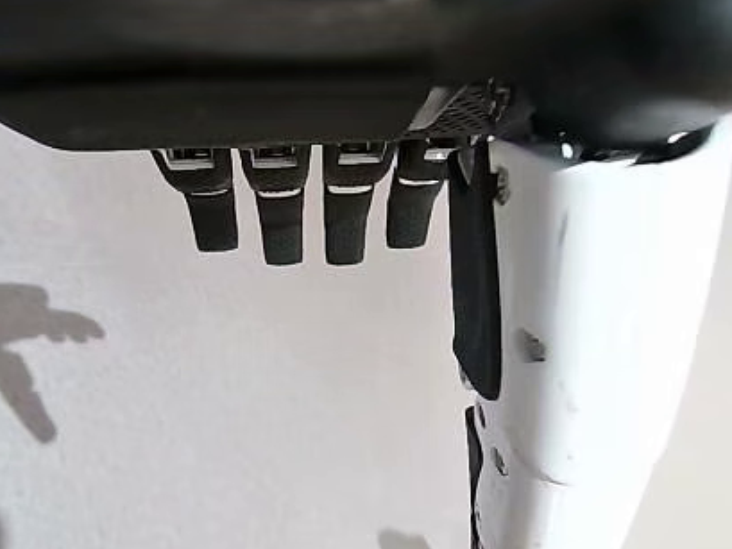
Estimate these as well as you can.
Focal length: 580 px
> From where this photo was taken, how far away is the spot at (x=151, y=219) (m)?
That's 0.699m.
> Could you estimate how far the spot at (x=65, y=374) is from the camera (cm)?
Maybe 57.4cm.
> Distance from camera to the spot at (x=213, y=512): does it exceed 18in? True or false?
True
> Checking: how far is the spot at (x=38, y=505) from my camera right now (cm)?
The camera is 52.7cm from the spot at (x=38, y=505).
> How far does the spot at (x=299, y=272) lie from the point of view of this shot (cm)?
Around 88.4cm.
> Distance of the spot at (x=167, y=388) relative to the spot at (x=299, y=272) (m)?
About 0.292m.
